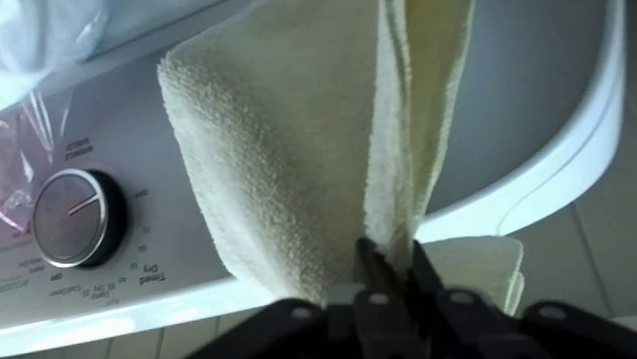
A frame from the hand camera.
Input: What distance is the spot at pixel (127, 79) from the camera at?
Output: Its depth is about 36.4 cm.
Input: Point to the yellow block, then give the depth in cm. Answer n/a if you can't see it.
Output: n/a
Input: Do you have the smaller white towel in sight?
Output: yes
